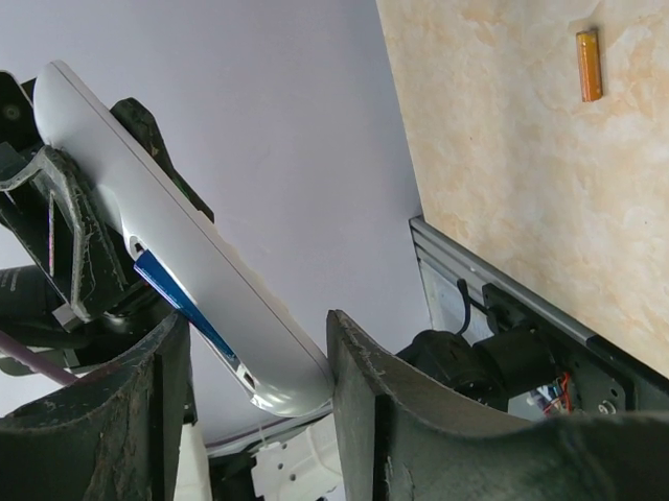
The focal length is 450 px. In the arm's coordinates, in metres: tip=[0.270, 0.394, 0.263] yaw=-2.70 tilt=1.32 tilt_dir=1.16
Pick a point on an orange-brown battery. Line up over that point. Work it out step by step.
Orange-brown battery: pixel (587, 37)
Going straight down, the gripper lands: right of the image
Error right in the image ≈ -0.084 m
Error up in the image ≈ -0.121 m
Image right, in the arm's axes = (cos(yaw), sin(yaw)) = (cos(-2.70), sin(-2.70)) = (-0.904, -0.427)
Image up, in the arm's axes = (-sin(yaw), cos(yaw)) = (0.427, -0.904)
Move = error right × image right + error up × image up = -0.084 × (-0.904, -0.427) + (-0.121) × (0.427, -0.904) = (0.024, 0.145) m
Goal = tip + move = (0.270, 0.394) + (0.024, 0.145) = (0.294, 0.539) m
Distance to move = √(0.024² + 0.145²) = 0.147 m
Already lined up (within 0.02 m)? 0.147 ≥ 0.02, so no
